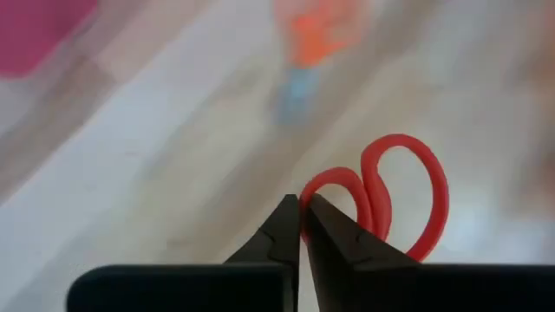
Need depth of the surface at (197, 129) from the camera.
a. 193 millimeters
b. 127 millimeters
a. 193 millimeters
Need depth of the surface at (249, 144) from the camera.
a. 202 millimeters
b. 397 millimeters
a. 202 millimeters
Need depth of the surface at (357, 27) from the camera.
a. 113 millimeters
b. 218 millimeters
b. 218 millimeters
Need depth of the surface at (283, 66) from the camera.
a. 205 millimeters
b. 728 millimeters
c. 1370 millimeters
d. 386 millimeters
a. 205 millimeters
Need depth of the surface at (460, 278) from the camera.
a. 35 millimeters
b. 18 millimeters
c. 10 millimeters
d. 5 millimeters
a. 35 millimeters
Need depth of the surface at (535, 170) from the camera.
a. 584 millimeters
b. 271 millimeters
b. 271 millimeters
